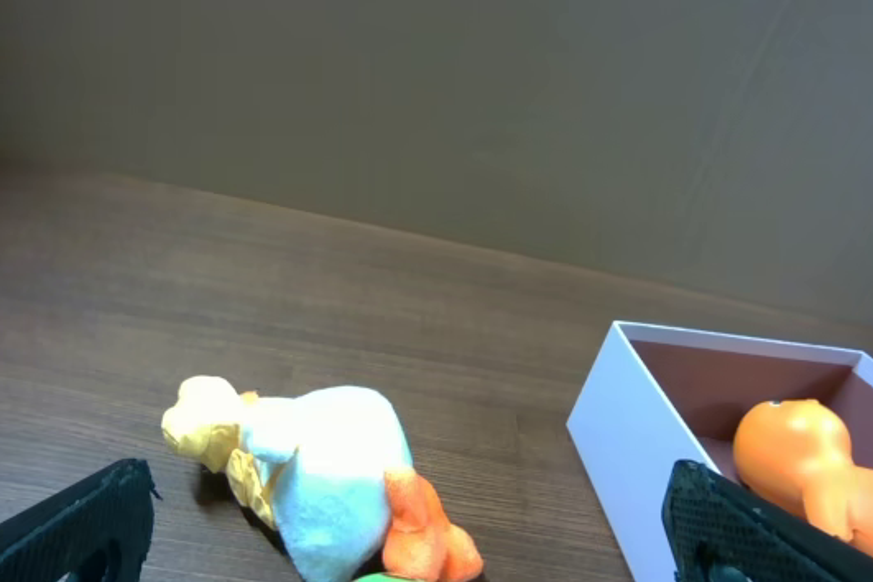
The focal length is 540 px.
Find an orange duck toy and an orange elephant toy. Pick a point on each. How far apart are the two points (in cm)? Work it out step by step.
Orange duck toy: pixel (868, 507), depth ≈ 28.3 cm
Orange elephant toy: pixel (431, 553), depth ≈ 24.1 cm
Offset in the image plane ≈ 23.6 cm
Depth offset = 28.3 − 24.1 = 4.2 cm
Total distance = √(offset in the image plane² + depth offset²) = √(23.6² + 4.2²) = 24.0 cm
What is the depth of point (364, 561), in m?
0.244
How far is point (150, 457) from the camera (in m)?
0.297
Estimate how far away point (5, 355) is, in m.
0.344
